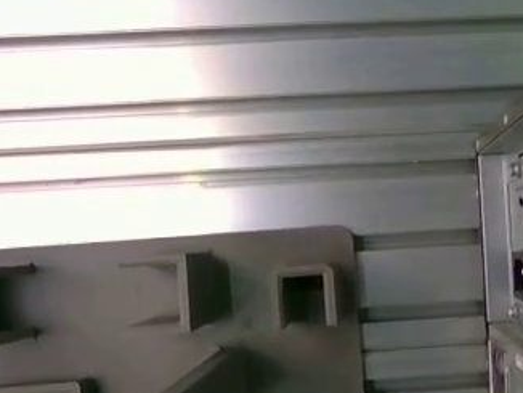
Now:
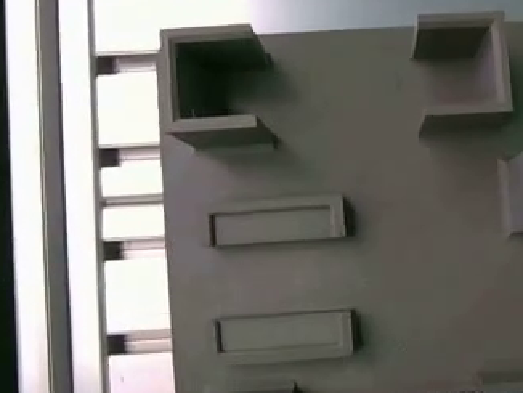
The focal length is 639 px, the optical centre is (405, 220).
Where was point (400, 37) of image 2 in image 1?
[135, 249]
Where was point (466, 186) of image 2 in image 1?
[188, 369]
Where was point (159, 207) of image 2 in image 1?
out of view
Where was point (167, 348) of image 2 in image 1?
out of view
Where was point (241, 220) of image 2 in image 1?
out of view
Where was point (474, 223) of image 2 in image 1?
out of view
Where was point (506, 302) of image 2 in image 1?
out of view
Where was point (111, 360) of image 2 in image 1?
out of view
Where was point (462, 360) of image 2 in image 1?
out of view
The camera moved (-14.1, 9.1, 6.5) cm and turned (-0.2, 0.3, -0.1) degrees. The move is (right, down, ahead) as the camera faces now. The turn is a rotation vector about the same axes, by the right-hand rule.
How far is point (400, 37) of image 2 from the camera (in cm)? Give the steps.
Same point in image 1: (135, 249)
Lens distortion: small
Without the rotation = (135, 249) rotated by (0.2, -0.3, 0.1) degrees = (131, 246)
Disparity in x = 131 − 400 = -269 px
Pixels from centre = 131 − 405 = -274 px
Depth = (focal length × move right − pixels from centre × move ahead) / disparity = (639 × (-14.1) − (-274) × 6.5) / (-269) = (-9009.9 − (-1781)) / (-269) = -7228.9 / (-269) = 26.9 cm
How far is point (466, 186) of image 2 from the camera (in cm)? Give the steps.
Same point in image 1: (188, 369)
Lens distortion: small
Without the rotation = (188, 369) rotated by (0.2, -0.3, 0.1) degrees = (184, 367)
Disparity in x = 184 − 466 = -282 px
Pixels from centre = 184 − 405 = -221 px
Depth = (focal length × move right − pixels from centre × move ahead) / disparity = (639 × (-14.1) − (-221) × 6.5) / (-282) = (-9009.9 − (-1436.5)) / (-282) = -7573.4 / (-282) = 26.9 cm
